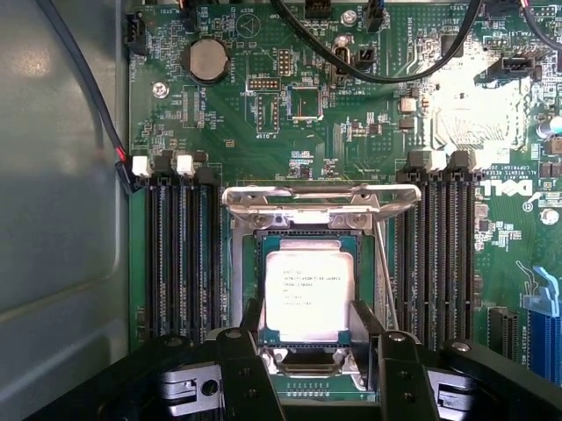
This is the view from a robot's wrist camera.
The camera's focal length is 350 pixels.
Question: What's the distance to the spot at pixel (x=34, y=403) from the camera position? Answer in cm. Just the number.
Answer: 11.7

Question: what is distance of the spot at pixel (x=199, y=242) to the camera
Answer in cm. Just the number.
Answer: 17.5

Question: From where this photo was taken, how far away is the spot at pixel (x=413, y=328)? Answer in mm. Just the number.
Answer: 173

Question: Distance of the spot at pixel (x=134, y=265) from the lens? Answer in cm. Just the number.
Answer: 17.6

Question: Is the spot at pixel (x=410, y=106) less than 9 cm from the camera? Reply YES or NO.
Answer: NO.

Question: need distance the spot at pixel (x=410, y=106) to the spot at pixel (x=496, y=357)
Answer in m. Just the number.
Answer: 0.123

